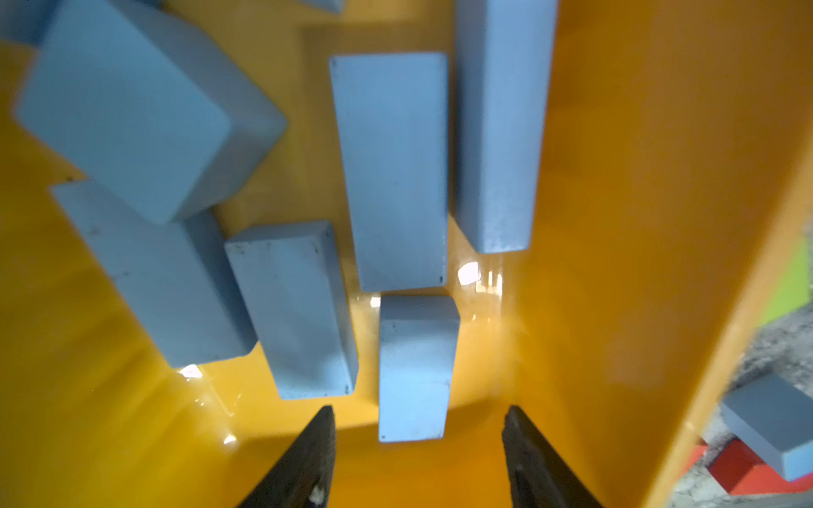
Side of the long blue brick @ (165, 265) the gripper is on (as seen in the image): right
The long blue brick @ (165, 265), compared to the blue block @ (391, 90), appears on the left side in the image.
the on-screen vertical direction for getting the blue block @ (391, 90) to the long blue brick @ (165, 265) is down
